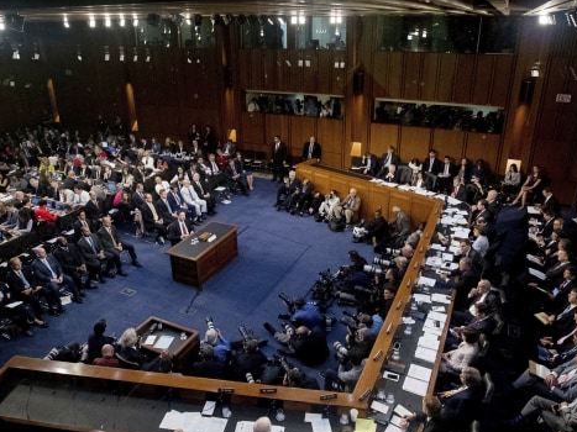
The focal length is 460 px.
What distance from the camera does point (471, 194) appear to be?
1111 centimetres

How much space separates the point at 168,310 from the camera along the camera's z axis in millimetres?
7863

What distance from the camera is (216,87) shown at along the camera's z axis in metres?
15.4

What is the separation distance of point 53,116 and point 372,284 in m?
16.8

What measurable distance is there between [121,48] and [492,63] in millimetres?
12471

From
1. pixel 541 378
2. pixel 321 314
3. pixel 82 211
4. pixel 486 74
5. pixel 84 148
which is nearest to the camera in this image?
pixel 541 378

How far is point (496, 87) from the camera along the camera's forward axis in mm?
11895

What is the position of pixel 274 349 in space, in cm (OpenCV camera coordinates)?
(-20, 200, 699)

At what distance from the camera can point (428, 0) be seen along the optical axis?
2.90 m

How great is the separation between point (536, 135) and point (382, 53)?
4.57 m

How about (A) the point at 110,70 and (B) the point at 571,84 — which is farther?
(A) the point at 110,70

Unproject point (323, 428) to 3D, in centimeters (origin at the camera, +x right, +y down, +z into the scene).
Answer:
(34, 211, 466)

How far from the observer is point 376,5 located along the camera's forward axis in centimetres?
350

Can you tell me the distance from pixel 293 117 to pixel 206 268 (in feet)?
24.5

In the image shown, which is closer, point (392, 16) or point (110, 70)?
point (392, 16)

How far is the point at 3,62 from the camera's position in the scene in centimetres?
1720

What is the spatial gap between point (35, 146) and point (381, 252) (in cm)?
1259

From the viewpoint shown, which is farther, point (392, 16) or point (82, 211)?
point (392, 16)

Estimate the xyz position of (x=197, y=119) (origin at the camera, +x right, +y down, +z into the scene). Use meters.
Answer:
(-3.25, -3.46, 16.27)

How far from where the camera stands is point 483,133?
12.4 metres

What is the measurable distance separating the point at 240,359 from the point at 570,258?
5685mm

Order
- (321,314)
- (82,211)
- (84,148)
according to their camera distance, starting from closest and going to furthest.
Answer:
(321,314), (82,211), (84,148)

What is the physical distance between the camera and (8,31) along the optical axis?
708 centimetres
